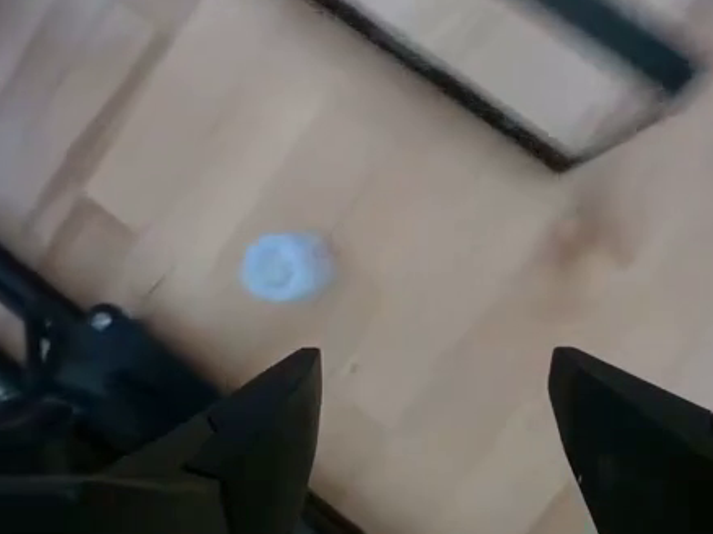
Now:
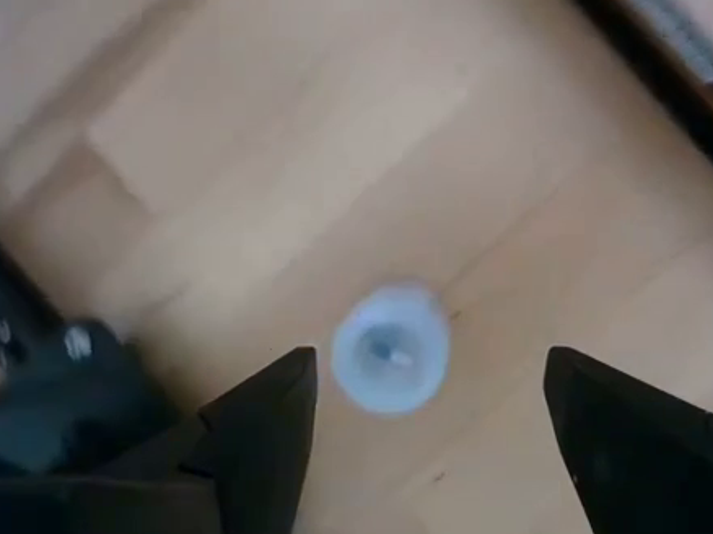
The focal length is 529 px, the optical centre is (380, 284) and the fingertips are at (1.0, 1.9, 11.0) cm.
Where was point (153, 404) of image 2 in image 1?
[157, 350]
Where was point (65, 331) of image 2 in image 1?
[92, 316]
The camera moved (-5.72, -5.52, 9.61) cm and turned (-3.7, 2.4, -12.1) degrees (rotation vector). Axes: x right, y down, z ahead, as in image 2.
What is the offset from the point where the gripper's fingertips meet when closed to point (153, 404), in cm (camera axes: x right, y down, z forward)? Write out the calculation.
In image 1: (157, 350)
Lens distortion: small
Without the rotation = (157, 350) rotated by (3.7, -2.4, 12.1) degrees = (126, 266)
Parallax in y = 266 - 404 = -138 px
Pixels from centre = 266 - 284 = -18 px
Depth = (focal length × move down - pixels from centre × move ahead) / parallax = (529 × (-5.52) - (-18) × 9.61) / (-138) = (-2920.08 - (-172.98)) / (-138) = -2747.1 / (-138) = 19.9 cm
Right of the camera = (x - centre x) × depth / focal length = (153 - 380) × 19.9 / 529 = -8.5 cm
Down from the camera = (y - centre y) × depth / focal length = (404 - 284) × 19.9 / 529 = 4.5 cm
Offset = (right, down, depth) - fingertips = (-8.5, 4.5, 19.9) - (1.0, 1.9, 11.0) = (-9.5, 2.6, 8.9) cm
Between the fingers? no
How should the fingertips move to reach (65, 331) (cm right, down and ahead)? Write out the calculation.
In image 1: (92, 316)
Lens distortion: small
Without the rotation = (92, 316) rotated by (3.7, -2.4, 12.1) degrees = (65, 217)
Parallax in y = 217 - 331 = -114 px
Pixels from centre = 217 - 284 = -67 px
Depth = (focal length × move down - pixels from centre × move ahead) / parallax = (529 × (-5.52) - (-67) × 9.61) / (-114) = (-2920.08 - (-643.87)) / (-114) = -2276.21 / (-114) = 20.0 cm
Right of the camera = (x - centre x) × depth / focal length = (65 - 380) × 20.0 / 529 = -11.9 cm
Down from the camera = (y - centre y) × depth / focal length = (331 - 284) × 20.0 / 529 = 1.8 cm
Offset = (right, down, depth) - fingertips = (-11.9, 1.8, 20.0) - (1.0, 1.9, 11.0) = (-12.9, -0.1, 9.0) cm
Between the fingers? no
